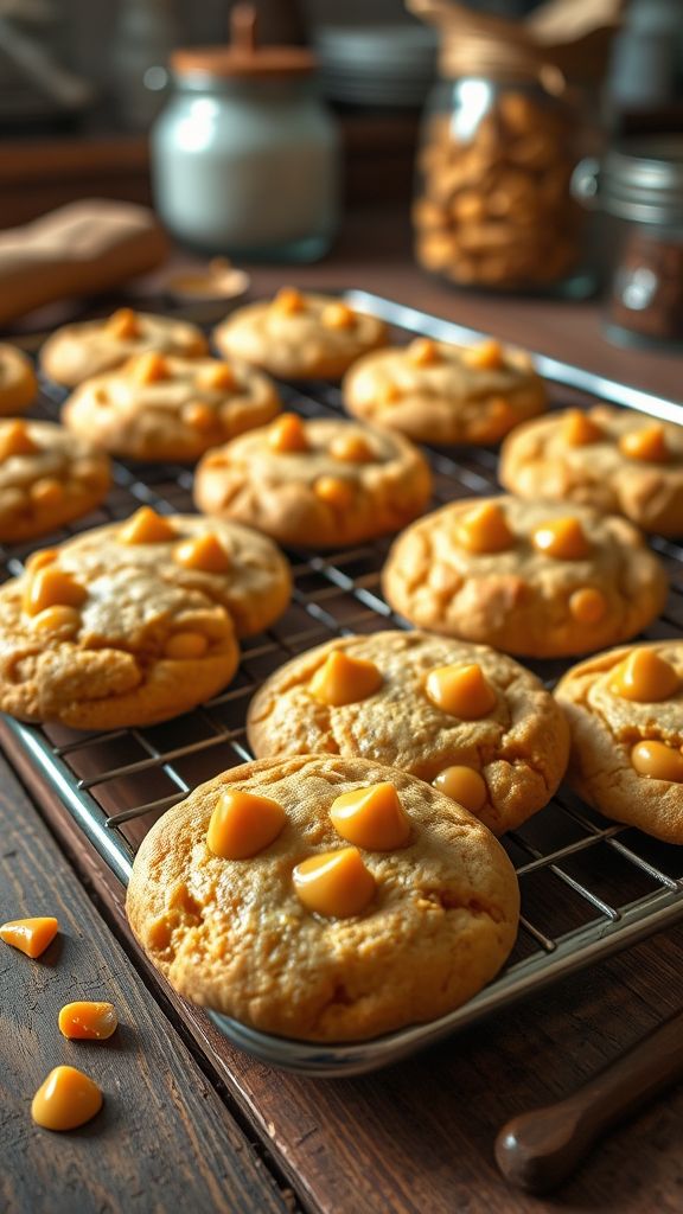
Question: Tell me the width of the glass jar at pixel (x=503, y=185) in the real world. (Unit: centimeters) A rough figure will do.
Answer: approximately 10 cm

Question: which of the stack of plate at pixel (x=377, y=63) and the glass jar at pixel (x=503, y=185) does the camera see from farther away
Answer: the stack of plate

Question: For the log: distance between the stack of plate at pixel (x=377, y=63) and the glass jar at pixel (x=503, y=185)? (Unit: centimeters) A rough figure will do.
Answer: approximately 29 cm

